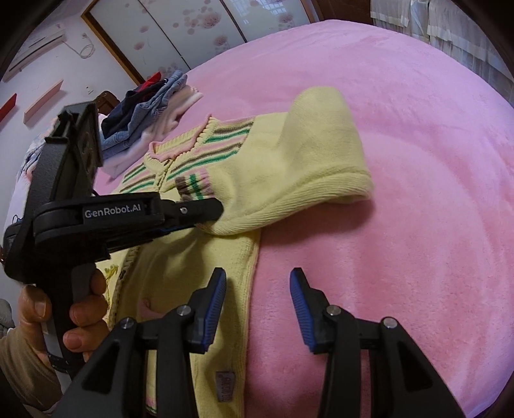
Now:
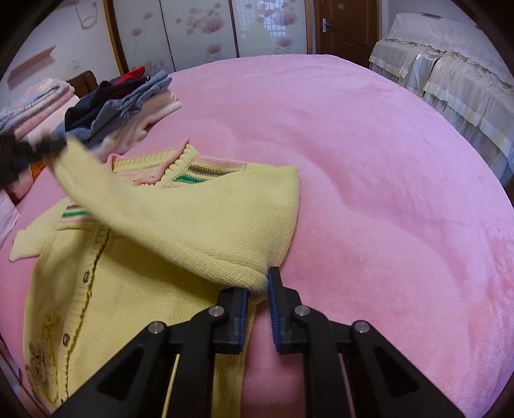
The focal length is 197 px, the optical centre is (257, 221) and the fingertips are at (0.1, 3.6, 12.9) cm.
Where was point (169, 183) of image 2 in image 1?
[200, 146]
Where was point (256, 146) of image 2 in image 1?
[266, 106]
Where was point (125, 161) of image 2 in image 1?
[164, 144]
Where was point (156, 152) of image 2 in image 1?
[188, 131]
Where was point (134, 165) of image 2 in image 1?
[172, 144]
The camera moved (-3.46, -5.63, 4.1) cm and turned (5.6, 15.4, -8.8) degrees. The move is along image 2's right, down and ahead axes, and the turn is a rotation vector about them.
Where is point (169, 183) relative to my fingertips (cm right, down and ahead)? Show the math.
In image 1: (200, 146)
Lens distortion: too large to triangulate
Depth ≈ 19.2 cm
Right of the camera ≈ -9.4 cm
Down from the camera ≈ -4.0 cm
From the fingertips = (right, down, depth) − fingertips = (-9.4, -4.0, 19.2) − (0.1, 3.6, 12.9) = (-9.5, -7.6, 6.3) cm
Between the fingers? no
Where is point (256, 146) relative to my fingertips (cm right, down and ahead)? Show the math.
In image 1: (266, 106)
Lens distortion: too large to triangulate
Depth ≈ 23.1 cm
Right of the camera ≈ -0.1 cm
Down from the camera ≈ -9.2 cm
From the fingertips = (right, down, depth) − fingertips = (-0.1, -9.2, 23.1) − (0.1, 3.6, 12.9) = (-0.2, -12.8, 10.2) cm
Between the fingers? no
